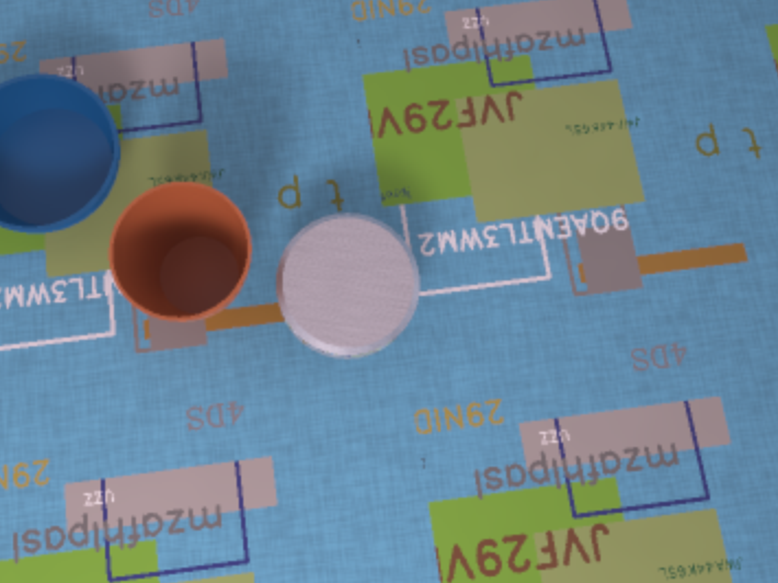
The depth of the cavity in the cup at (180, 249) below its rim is 74 mm.
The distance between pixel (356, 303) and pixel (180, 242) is 122 mm.
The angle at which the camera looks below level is 79 degrees.
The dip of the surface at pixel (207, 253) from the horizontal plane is 1 degree.
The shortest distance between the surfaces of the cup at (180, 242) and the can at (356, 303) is 18 mm.
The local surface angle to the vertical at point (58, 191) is 90 degrees.
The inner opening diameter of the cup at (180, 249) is 73 mm.
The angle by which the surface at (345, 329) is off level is 0 degrees.
